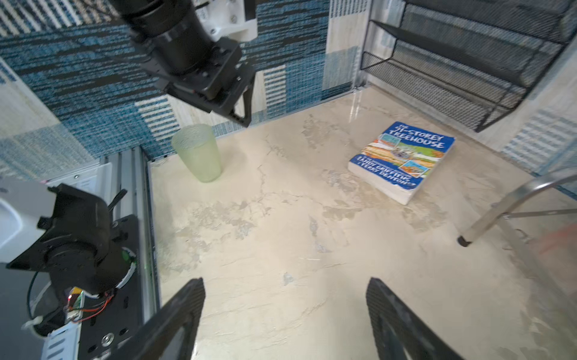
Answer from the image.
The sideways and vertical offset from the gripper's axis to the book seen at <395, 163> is 22.7 cm right and 7.2 cm down.
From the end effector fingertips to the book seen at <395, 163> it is 39.4 cm.
